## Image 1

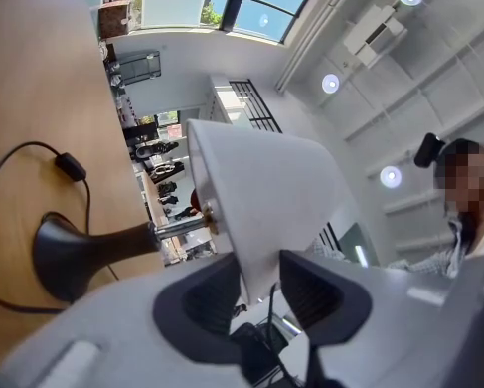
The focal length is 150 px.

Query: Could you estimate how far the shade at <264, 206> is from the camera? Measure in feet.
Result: 0.4 feet
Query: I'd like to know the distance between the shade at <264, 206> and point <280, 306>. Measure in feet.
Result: 7.4 feet
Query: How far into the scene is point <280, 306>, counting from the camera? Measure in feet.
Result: 5.7 feet
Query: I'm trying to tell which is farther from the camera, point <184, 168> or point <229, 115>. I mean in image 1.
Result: point <184, 168>
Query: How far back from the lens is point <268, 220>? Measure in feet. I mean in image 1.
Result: 0.4 feet
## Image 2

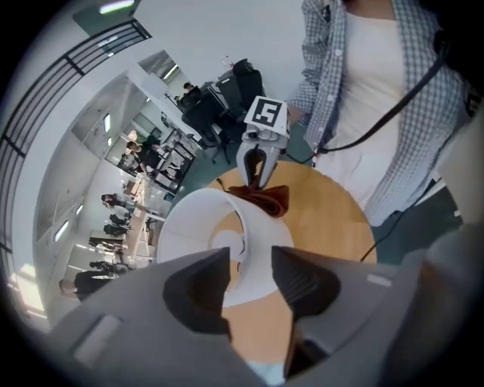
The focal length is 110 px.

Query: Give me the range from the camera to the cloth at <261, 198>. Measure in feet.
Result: 0.8 feet
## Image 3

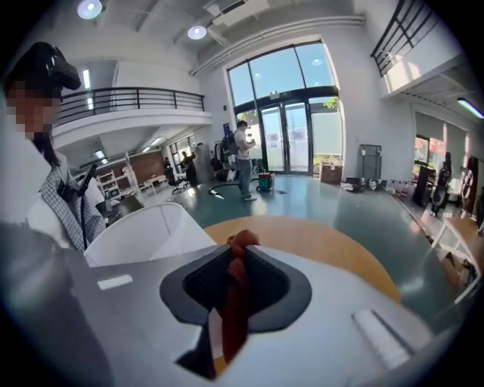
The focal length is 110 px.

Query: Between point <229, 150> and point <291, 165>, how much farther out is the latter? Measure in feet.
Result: 4.2 feet
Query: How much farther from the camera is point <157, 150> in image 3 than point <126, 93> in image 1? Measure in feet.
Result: 9.1 feet
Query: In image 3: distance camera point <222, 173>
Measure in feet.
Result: 14.0 feet
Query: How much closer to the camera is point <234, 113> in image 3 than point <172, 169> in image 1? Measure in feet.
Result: 6.3 feet
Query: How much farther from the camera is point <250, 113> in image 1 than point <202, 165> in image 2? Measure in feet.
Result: 4.4 feet
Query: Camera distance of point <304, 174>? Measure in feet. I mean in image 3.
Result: 11.1 feet
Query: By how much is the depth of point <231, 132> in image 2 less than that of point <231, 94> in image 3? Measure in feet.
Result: 6.7 feet
